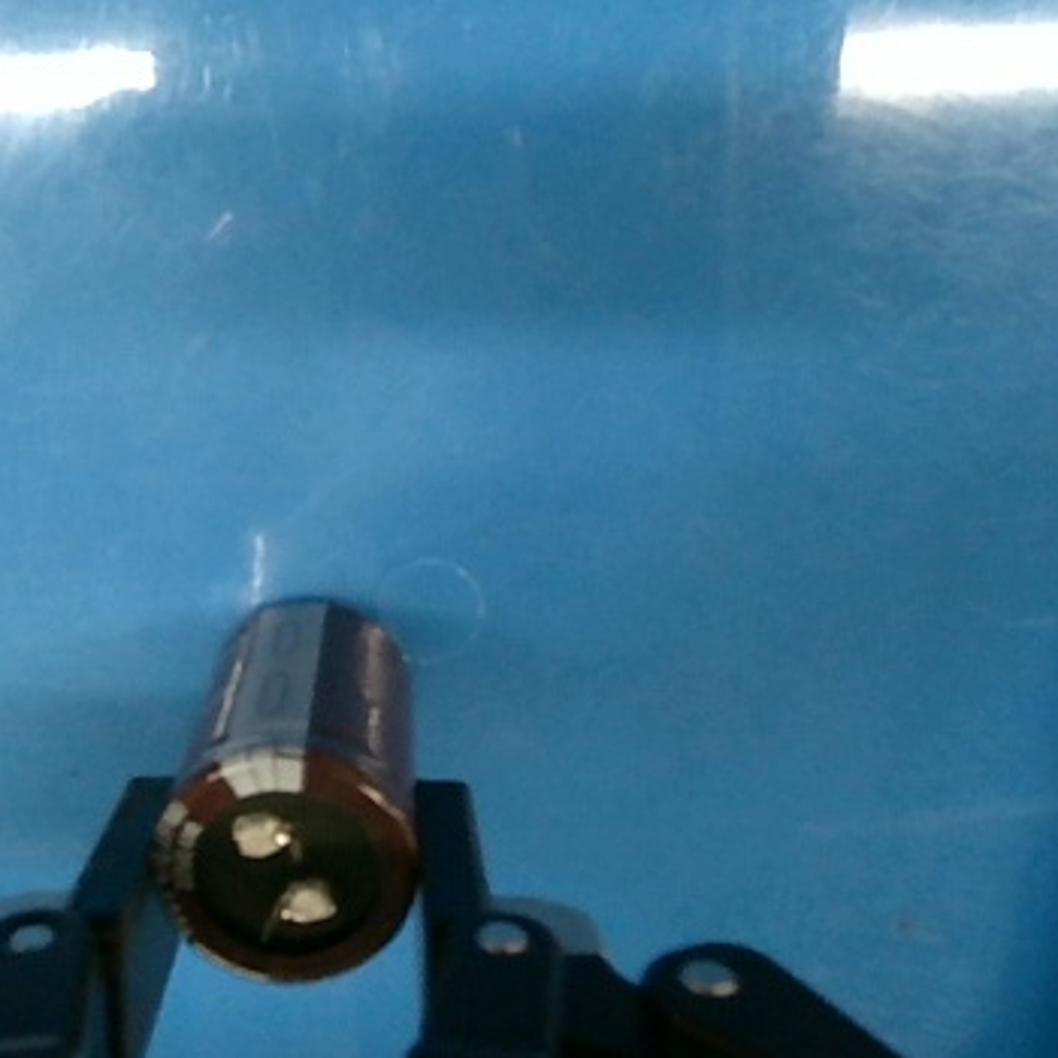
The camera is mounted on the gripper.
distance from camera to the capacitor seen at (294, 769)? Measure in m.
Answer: 0.130
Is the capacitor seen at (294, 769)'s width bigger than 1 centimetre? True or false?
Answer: True.
